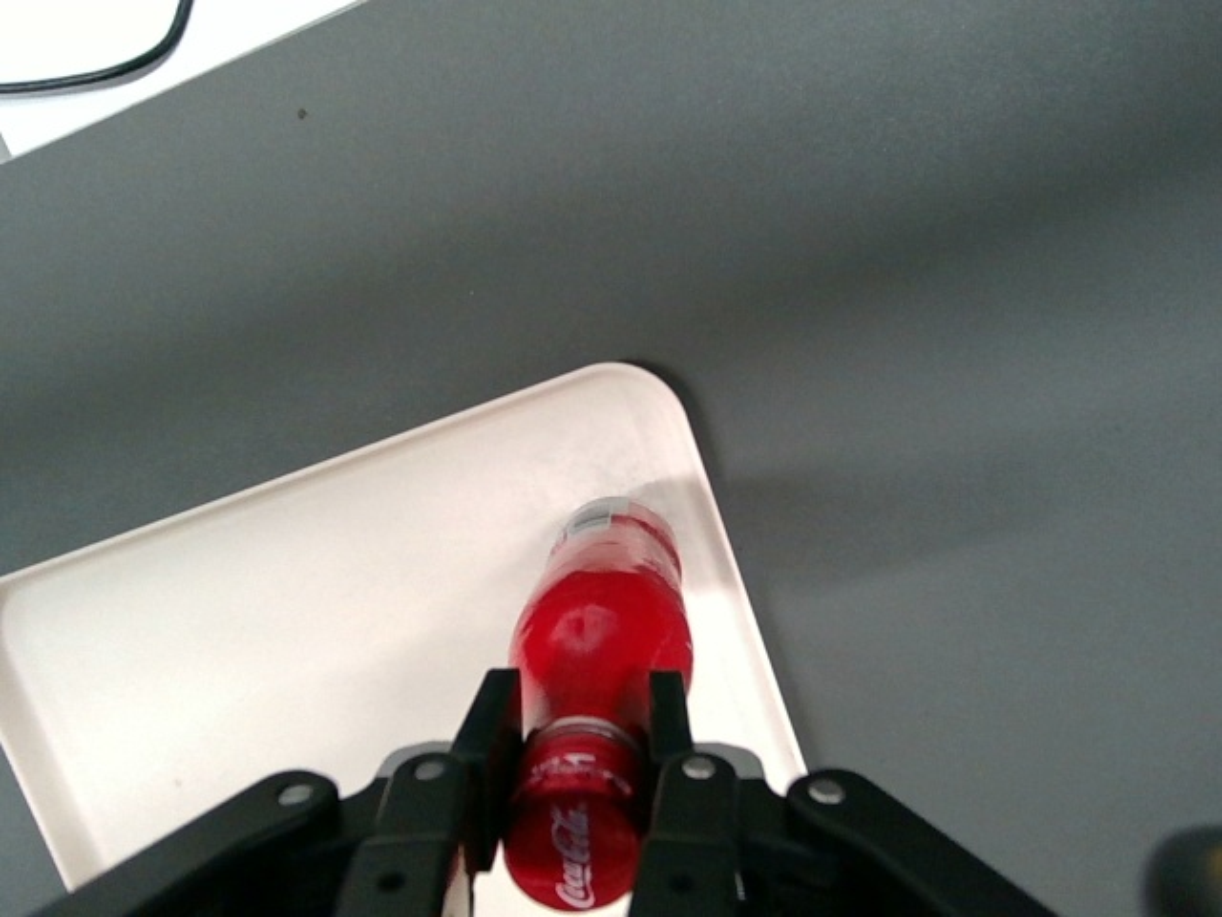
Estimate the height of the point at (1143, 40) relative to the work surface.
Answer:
around 0.000 m
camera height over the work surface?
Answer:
around 0.332 m
